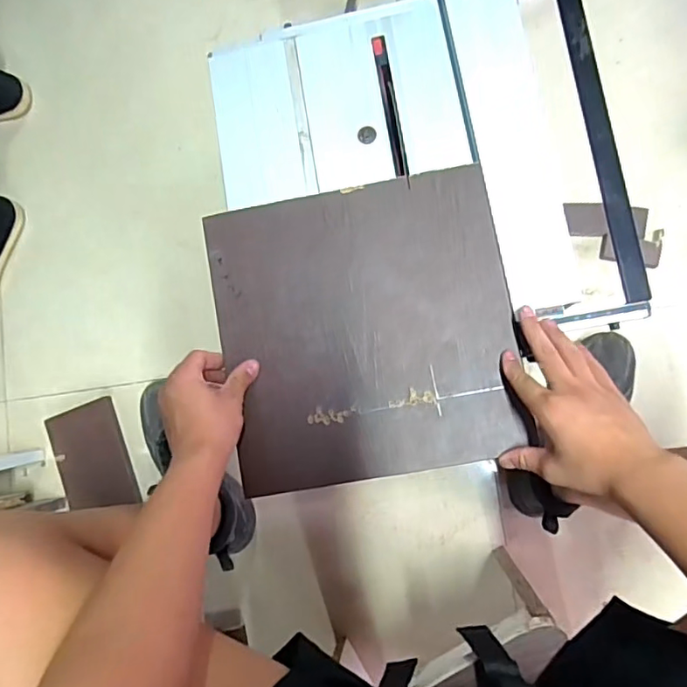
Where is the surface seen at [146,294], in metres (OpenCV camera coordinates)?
(-0.342, -0.086, 0.942)

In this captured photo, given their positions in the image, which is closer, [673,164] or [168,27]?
[673,164]

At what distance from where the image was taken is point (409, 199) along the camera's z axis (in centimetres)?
56.7

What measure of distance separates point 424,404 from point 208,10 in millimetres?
869

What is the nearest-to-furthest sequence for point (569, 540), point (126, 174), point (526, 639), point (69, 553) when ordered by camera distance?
point (69, 553) < point (526, 639) < point (569, 540) < point (126, 174)

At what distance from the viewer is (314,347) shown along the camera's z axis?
0.562 m

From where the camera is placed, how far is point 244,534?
32.23 inches

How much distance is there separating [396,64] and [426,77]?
3.8cm

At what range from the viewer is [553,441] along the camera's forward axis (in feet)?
1.524

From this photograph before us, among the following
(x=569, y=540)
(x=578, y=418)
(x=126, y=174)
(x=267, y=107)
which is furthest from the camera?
(x=126, y=174)

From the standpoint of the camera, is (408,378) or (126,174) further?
(126,174)

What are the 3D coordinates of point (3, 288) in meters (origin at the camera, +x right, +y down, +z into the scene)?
(-0.592, -0.095, 0.947)

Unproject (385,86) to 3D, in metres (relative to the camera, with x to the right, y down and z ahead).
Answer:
(0.046, -0.287, 0.606)

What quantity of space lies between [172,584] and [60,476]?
653 mm

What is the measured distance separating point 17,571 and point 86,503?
0.572m

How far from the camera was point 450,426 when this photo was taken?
0.542m

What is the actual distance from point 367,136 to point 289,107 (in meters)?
0.098

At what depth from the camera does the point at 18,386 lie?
37.24 inches

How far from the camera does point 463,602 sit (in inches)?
32.34

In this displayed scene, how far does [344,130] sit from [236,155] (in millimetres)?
125

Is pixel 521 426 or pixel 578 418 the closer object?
pixel 578 418

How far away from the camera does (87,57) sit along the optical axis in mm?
1007

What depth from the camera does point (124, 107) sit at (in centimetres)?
99.1
